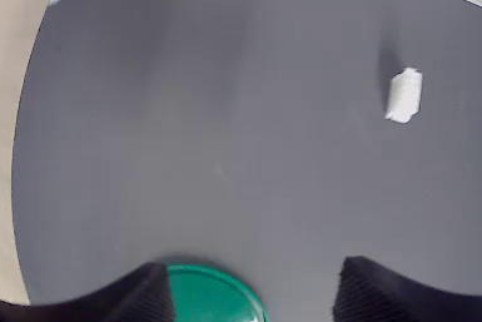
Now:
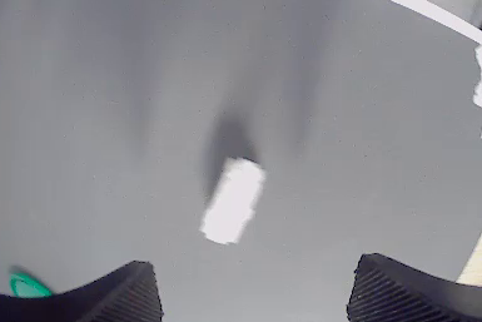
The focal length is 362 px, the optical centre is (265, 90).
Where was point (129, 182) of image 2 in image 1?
[330, 106]
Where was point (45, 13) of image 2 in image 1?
out of view
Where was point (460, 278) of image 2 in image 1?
out of view
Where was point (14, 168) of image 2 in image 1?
[196, 128]
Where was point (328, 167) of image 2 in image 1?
[439, 78]
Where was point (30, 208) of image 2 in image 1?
[215, 163]
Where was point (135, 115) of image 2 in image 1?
[330, 60]
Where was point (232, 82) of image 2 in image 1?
[383, 35]
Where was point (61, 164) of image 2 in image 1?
[266, 107]
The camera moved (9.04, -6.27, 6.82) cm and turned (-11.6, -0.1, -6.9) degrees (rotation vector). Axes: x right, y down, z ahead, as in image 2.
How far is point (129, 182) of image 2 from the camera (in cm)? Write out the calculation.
In image 1: (330, 106)
Lens distortion: too large to triangulate
Depth ≈ 12.6 cm
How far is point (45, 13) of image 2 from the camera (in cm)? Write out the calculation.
In image 1: out of view, so can't triangulate
Depth ≈ 12.7 cm
